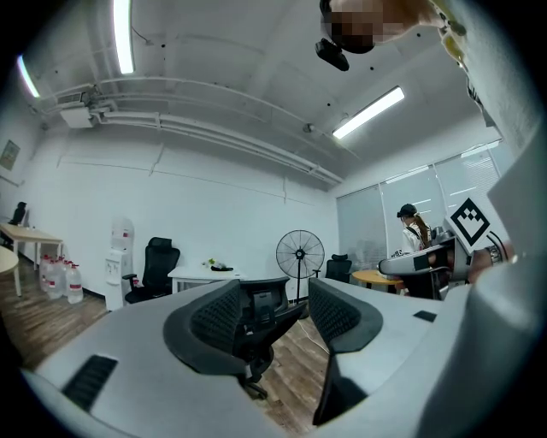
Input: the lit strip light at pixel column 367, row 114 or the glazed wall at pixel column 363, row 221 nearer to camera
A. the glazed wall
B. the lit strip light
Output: B
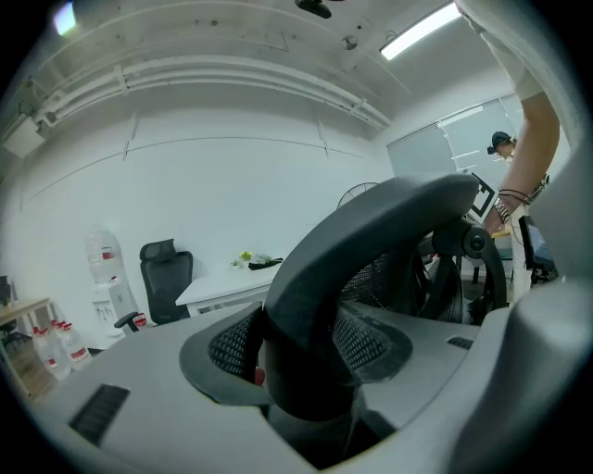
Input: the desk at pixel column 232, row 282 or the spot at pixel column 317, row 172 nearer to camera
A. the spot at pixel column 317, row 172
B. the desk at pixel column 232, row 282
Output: B
